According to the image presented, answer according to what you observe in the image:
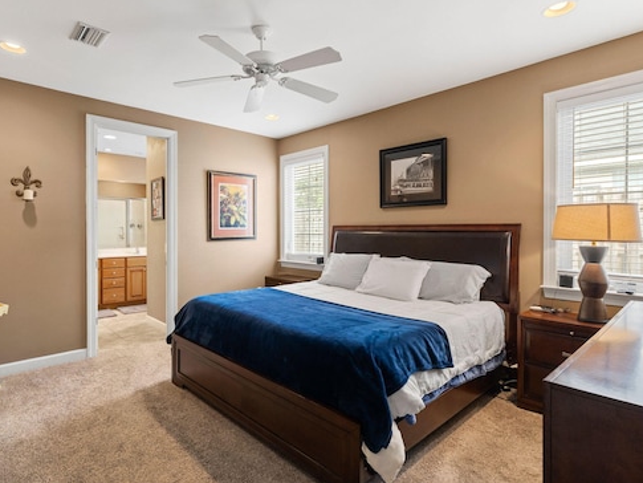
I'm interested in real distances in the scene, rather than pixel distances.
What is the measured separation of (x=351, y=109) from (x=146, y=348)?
3.60m

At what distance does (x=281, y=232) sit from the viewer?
18.4 feet

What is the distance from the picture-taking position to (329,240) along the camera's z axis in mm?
4977

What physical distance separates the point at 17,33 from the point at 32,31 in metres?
0.13

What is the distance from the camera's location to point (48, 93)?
340 cm

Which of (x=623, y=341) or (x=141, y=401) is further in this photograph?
(x=141, y=401)

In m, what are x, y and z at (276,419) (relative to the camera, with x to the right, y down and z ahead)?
(-0.28, 1.06, 2.23)

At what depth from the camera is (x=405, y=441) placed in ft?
7.09

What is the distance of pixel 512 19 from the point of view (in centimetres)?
260

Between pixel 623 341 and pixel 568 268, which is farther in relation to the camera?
pixel 568 268

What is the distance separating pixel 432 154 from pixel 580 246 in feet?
4.92

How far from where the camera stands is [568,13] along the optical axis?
8.43 ft

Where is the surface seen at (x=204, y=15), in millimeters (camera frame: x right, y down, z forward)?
(-754, -1451, 2332)

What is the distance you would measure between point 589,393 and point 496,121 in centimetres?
300

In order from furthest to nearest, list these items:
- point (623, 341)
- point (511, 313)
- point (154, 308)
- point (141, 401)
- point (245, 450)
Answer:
point (154, 308) → point (511, 313) → point (141, 401) → point (245, 450) → point (623, 341)

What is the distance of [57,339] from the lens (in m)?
3.50

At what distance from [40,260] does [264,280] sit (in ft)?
9.18

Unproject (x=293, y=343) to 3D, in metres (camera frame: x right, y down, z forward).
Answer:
(-0.17, 0.59, 2.19)

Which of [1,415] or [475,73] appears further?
[475,73]

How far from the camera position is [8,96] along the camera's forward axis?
3.17 m

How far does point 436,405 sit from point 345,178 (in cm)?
304

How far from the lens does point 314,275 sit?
5148 millimetres

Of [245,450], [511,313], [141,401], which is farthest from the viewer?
[511,313]
